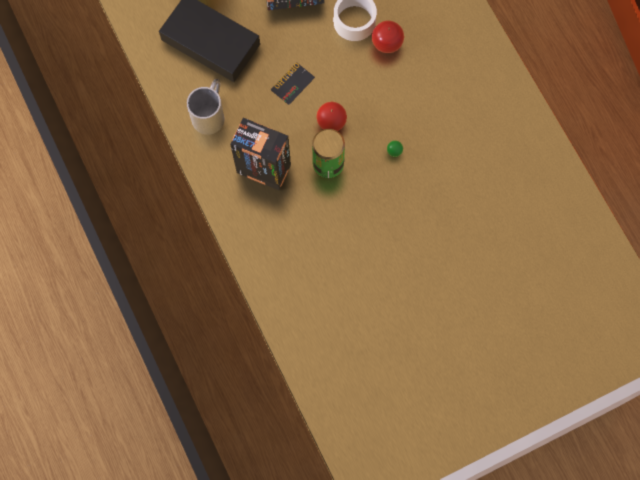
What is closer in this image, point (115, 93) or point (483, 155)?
point (483, 155)

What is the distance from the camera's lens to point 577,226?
7.831ft

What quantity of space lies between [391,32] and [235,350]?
1011 millimetres

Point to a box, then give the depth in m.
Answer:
(261, 153), 2.250 m

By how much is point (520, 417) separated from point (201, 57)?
1000 millimetres

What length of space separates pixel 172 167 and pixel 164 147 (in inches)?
2.50

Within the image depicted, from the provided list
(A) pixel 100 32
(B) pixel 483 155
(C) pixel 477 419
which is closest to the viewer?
(C) pixel 477 419

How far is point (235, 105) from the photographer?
2465mm

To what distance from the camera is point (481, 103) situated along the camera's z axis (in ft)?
8.08

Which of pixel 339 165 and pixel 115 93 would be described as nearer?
pixel 339 165

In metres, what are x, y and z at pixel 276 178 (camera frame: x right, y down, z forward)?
(-0.088, -0.125, 2.340)

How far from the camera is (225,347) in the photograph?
119.45 inches

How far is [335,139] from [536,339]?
22.47 inches

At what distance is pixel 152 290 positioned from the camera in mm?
3077

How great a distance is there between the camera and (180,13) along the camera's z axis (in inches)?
97.38

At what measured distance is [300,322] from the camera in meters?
2.33

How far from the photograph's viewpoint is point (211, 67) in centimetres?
247.5

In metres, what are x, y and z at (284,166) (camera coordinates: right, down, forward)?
(-0.073, -0.150, 2.357)
